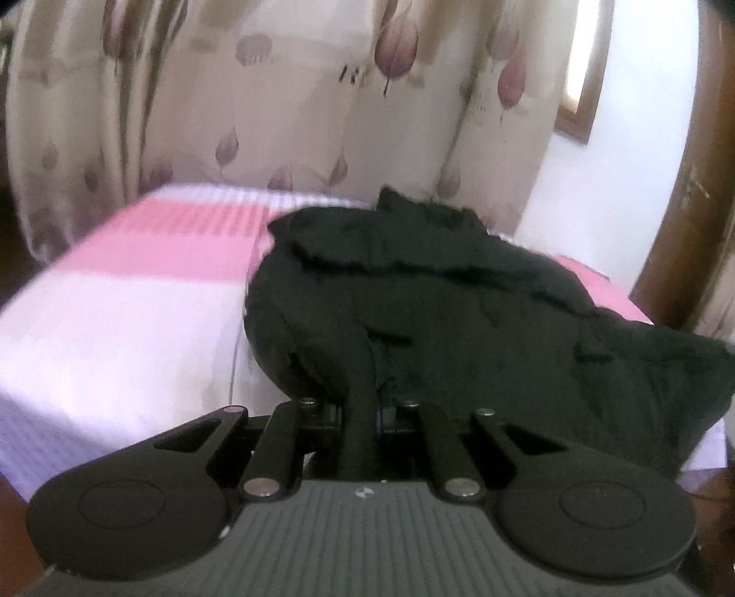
> Give me the range from the camera to the surface at (230, 435).
From where the picture was taken, the surface at (230, 435) is about 7.9 cm away.
> Give me the range from the camera to the surface at (423, 92).
From where the picture was taken, the surface at (423, 92) is about 59.8 cm away.
> Give me the range from the camera to the surface at (168, 281).
From where the picture was taken, the surface at (168, 281) is about 35.4 cm away.
> Give me the range from the camera to the surface at (101, 294).
From where the picture was taken, the surface at (101, 294) is about 30.3 cm away.
> Give me the range from the camera to the surface at (634, 276).
From where the picture was taken, the surface at (634, 276) is about 96.1 cm away.
> Give me the range from the camera to the surface at (469, 286).
From where the picture was taken, the surface at (469, 286) is about 45.3 cm away.
> Quick one: depth of the surface at (629, 180)?
Relative to the camera, the surface at (629, 180) sits at a depth of 75.7 cm.
> The surface at (634, 276) is how far from the surface at (469, 286)?
As the crow flies, the surface at (469, 286) to the surface at (634, 276) is 99.2 cm.
